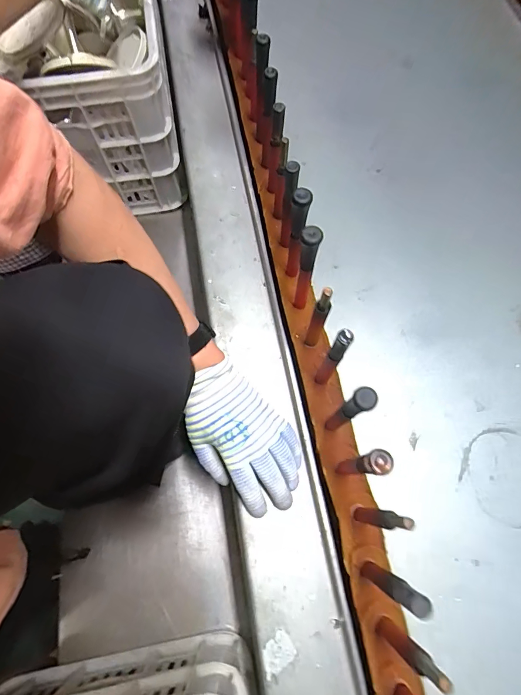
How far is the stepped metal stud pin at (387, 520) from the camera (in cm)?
35.5
